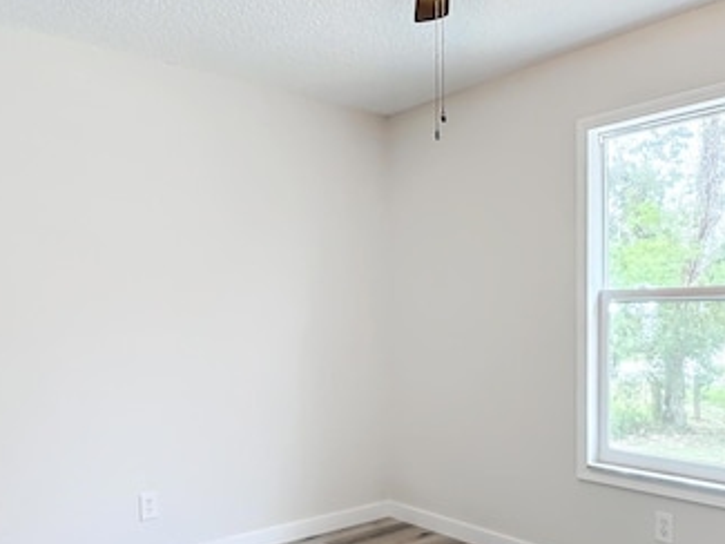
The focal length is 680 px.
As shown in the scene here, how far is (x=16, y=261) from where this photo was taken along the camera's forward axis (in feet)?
9.71

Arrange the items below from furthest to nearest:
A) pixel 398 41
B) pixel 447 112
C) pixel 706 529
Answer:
pixel 447 112, pixel 398 41, pixel 706 529

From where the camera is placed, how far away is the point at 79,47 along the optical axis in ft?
10.4

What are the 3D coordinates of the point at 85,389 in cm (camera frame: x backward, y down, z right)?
(-310, 54, -125)

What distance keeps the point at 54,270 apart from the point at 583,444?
8.25ft

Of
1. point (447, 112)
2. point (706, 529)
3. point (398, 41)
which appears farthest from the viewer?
point (447, 112)

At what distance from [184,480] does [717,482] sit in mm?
2420

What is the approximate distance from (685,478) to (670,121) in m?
1.52

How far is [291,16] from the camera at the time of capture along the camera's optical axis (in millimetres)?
2903

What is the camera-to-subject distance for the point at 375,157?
428cm

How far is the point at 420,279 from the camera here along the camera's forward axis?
4070 mm

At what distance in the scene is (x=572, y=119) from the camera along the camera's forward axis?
3278 millimetres

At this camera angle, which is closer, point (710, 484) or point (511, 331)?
point (710, 484)

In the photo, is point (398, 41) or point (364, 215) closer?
point (398, 41)

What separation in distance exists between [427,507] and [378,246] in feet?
5.23

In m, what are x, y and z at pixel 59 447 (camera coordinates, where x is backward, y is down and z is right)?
(-3.01, 0.78, -1.34)

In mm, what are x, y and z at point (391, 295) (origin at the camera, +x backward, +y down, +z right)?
(-4266, 157, 184)

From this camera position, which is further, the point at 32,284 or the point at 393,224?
the point at 393,224

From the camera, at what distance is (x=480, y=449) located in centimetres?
363

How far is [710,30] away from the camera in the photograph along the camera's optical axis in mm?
2796

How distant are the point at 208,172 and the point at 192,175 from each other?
89 mm

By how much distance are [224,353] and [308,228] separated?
872mm

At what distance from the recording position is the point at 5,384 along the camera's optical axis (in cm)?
290
